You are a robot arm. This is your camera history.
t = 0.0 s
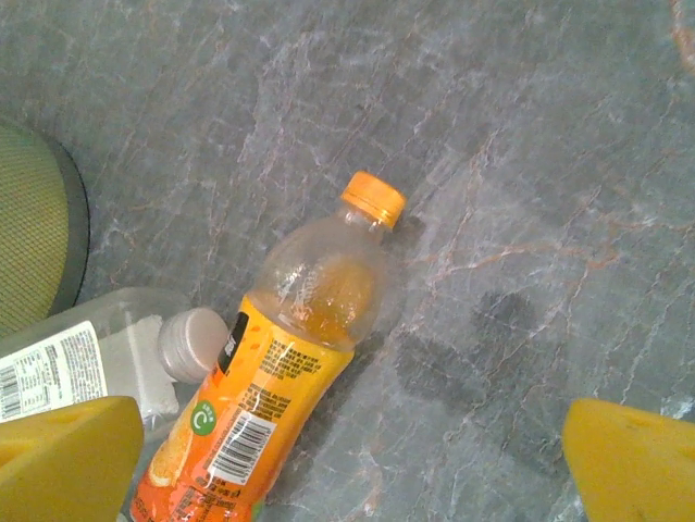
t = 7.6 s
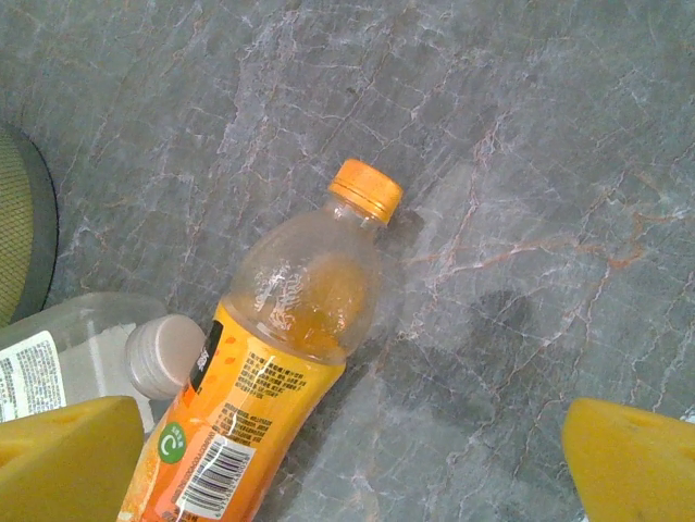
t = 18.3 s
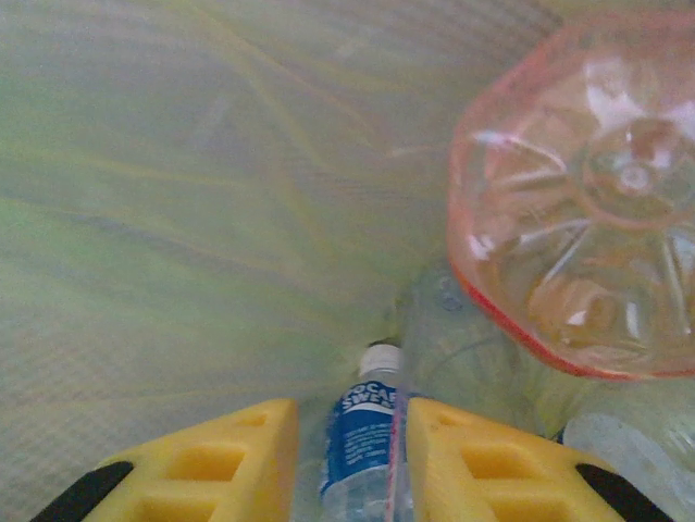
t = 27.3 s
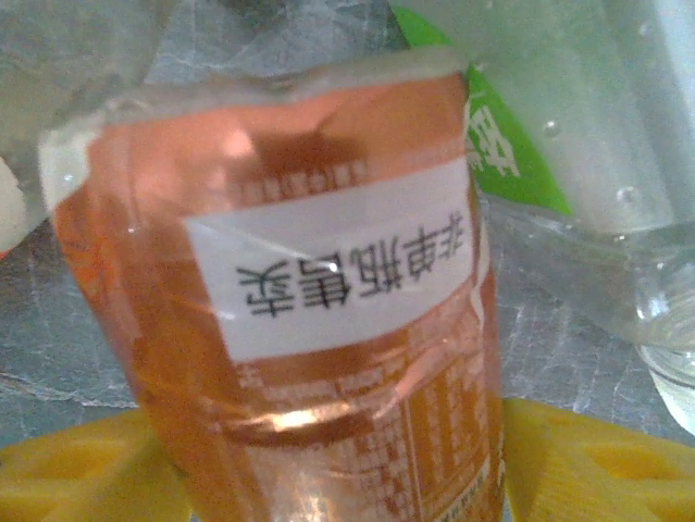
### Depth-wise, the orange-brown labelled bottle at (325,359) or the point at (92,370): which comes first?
The orange-brown labelled bottle at (325,359)

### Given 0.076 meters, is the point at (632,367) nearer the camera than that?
Nope

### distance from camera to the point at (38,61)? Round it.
About 0.09 meters

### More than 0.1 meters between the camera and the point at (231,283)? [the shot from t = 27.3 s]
Nope

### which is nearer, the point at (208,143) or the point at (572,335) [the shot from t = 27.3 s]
The point at (208,143)

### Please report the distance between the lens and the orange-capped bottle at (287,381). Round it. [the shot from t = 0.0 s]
About 0.19 meters

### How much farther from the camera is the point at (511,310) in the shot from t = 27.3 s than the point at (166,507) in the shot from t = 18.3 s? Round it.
0.05 meters

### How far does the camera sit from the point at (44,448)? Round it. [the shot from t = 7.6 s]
About 0.07 meters

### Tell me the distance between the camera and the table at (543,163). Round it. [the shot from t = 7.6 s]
About 0.20 meters

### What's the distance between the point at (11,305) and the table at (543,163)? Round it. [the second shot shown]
About 0.32 meters

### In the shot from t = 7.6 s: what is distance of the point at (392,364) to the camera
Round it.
About 0.21 meters

